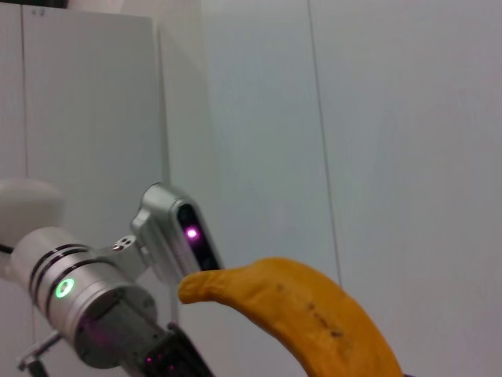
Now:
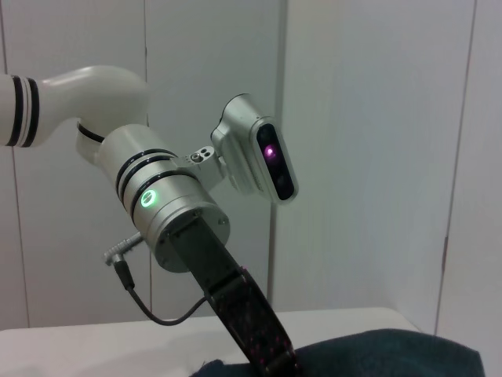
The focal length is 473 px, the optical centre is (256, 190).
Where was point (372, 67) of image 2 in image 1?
[256, 200]
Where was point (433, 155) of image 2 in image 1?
[321, 263]
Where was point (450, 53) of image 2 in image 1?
[316, 175]
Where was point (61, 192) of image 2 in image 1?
out of view
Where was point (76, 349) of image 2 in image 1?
out of view
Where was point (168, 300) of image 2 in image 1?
out of view
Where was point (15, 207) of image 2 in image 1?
out of view
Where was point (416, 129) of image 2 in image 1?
[303, 244]
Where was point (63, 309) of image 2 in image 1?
out of view
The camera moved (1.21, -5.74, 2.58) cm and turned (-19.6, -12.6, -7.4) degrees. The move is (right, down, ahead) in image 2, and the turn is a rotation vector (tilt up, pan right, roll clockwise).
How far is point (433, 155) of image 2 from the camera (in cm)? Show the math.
Match in image 1: (321, 263)
Lens distortion: small
Without the rotation = (321, 263) rotated by (19.6, 12.6, 7.4) degrees = (433, 114)
Disparity in y = 114 - 155 = -41 px
Pixels from centre = 114 - 190 = -76 px
Depth = (focal length * move down - pixels from centre * move ahead) / disparity = (473 * (-5.74) - (-76) * 2.58) / (-41) = (-2715.02 - (-196.08)) / (-41) = -2518.94 / (-41) = 61.4 cm
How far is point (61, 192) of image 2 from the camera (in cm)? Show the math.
Match in image 1: out of view, so can't triangulate
Depth ~ 138.7 cm
